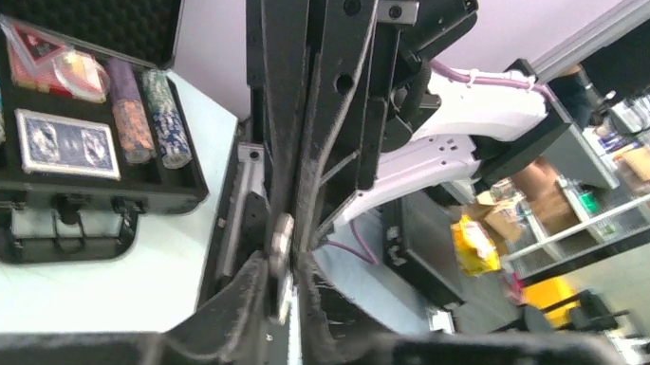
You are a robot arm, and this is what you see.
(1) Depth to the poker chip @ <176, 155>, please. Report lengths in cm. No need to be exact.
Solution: 51 cm.
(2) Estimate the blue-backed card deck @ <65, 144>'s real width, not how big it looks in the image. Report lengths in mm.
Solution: 90 mm.
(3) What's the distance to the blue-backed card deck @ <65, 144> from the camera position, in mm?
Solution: 410 mm.
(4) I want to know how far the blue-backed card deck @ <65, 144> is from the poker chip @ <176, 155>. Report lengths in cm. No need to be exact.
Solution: 13 cm.
